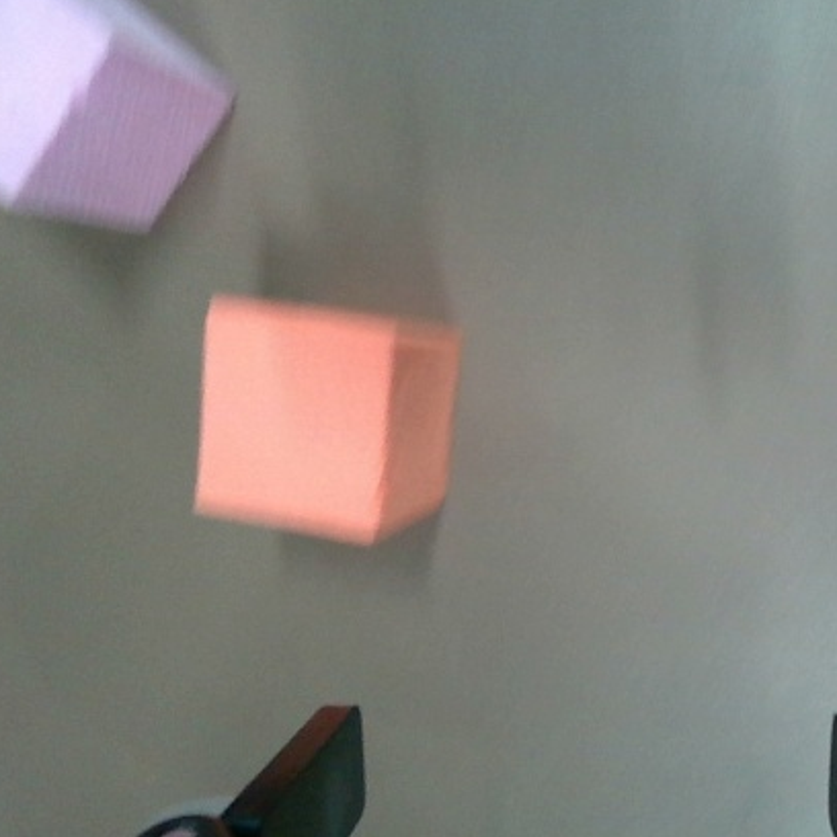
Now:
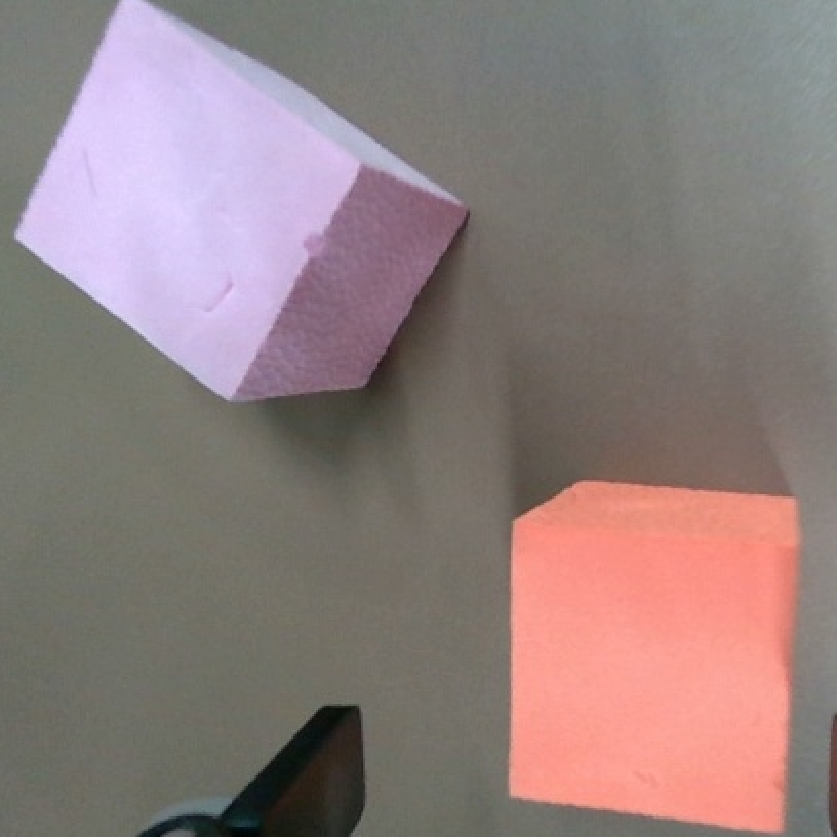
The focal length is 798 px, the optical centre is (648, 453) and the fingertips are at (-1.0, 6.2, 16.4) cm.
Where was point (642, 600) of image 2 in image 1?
[293, 370]
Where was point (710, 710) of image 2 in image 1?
[335, 449]
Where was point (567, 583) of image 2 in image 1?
[242, 355]
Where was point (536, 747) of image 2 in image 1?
[216, 471]
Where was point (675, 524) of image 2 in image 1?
[324, 320]
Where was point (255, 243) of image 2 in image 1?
[32, 87]
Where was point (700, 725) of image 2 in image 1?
[327, 459]
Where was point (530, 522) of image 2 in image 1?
[219, 310]
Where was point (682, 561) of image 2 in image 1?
[321, 343]
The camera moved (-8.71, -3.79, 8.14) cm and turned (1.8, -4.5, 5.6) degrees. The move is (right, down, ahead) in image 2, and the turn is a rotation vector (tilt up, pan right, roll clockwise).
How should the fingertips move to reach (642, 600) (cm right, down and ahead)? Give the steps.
Same point in image 1: (293, 370)
Lens distortion: small
Corrected for the turn = (293, 370) rotated by (-1.8, 4.5, -5.6) degrees = (361, 428)
Disparity in x = 361 - 642 = -281 px
Pixels from centre = 361 - 648 = -287 px
Depth = (focal length · move right - pixels from centre · move ahead) / disparity = (798 · (-8.71) - (-287) · 8.14) / (-281) = (-6950.58 - (-2336.18)) / (-281) = -4614.4 / (-281) = 16.4 cm
Right of the camera = (x - centre x) · depth / focal length = (642 - 648) · 16.4 / 798 = -0.1 cm
Down from the camera = (y - centre y) · depth / focal length = (600 - 453) · 16.4 / 798 = 3.0 cm
From the fingertips = (right, down, depth) - fingertips = (-0.1, 3.0, 16.4) - (-1.0, 6.2, 16.4) = (0.9, -3.2, 0.0) cm
Between the fingers? no
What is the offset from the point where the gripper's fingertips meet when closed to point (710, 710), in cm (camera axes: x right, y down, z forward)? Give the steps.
Same point in image 1: (335, 449)
Lens distortion: small
Corrected for the turn = (335, 449) rotated by (-1.8, 4.5, -5.6) degrees = (407, 501)
Disparity in x = 407 - 710 = -303 px
Pixels from centre = 407 - 648 = -241 px
Depth = (focal length · move right - pixels from centre · move ahead) / disparity = (798 · (-8.71) - (-241) · 8.14) / (-303) = (-6950.58 - (-1961.74)) / (-303) = -4988.84 / (-303) = 16.5 cm
Right of the camera = (x - centre x) · depth / focal length = (710 - 648) · 16.5 / 798 = 1.3 cm
Down from the camera = (y - centre y) · depth / focal length = (710 - 453) · 16.5 / 798 = 5.3 cm
From the fingertips = (right, down, depth) - fingertips = (1.3, 5.3, 16.5) - (-1.0, 6.2, 16.4) = (2.3, -0.9, 0.1) cm
Between the fingers? maybe
